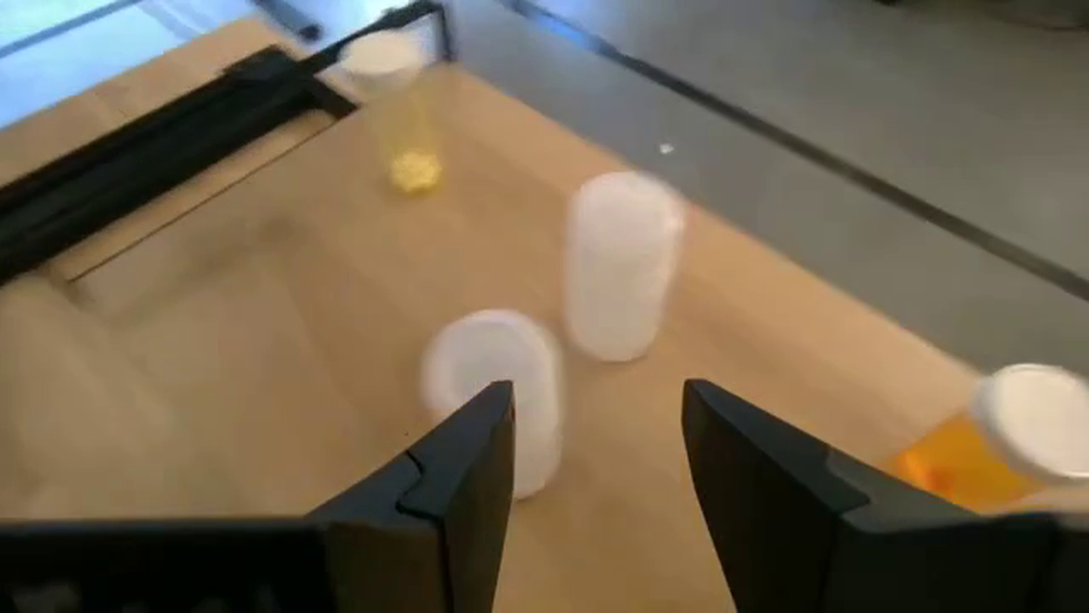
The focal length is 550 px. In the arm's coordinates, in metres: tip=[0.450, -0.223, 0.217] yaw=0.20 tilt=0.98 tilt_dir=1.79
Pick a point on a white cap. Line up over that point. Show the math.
White cap: pixel (1030, 402)
Spot straight below the gripper: (598, 506)
Offset right in the image ≈ 0.094 m
Offset up in the image ≈ 0.004 m
Image right, in the arm's axes = (cos(yaw), sin(yaw)) = (cos(0.20), sin(0.20)) = (0.980, 0.199)
Image up, in the arm's axes = (-sin(yaw), cos(yaw)) = (-0.199, 0.980)
Move = offset right × image right + offset up × image up = 0.094 × (0.980, 0.199) + 0.004 × (-0.199, 0.980) = (0.091, 0.023) m
Goal = tip + move = (0.450, -0.223) + (0.091, 0.023) = (0.541, -0.200) m
Distance to move = √(0.091² + 0.023²) = 0.094 m
Lined up before moving (within 0.02 m)? 0.094 ≥ 0.02, so no
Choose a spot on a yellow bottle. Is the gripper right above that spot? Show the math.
Yellow bottle: pixel (383, 60)
Spot straight below the gripper: (598, 506)
Offset right in the image ≈ -0.070 m
Offset up in the image ≈ 0.134 m
Image right, in the arm's axes = (cos(yaw), sin(yaw)) = (cos(0.20), sin(0.20)) = (0.980, 0.199)
Image up, in the arm's axes = (-sin(yaw), cos(yaw)) = (-0.199, 0.980)
Move = offset right × image right + offset up × image up = -0.070 × (0.980, 0.199) + 0.134 × (-0.199, 0.980) = (-0.095, 0.117) m
Goal = tip + move = (0.450, -0.223) + (-0.095, 0.117) = (0.355, -0.106) m
Distance to move = √((-0.095)² + 0.117²) = 0.151 m
Lined up (within 0.02 m)? 0.151 ≥ 0.02, so no
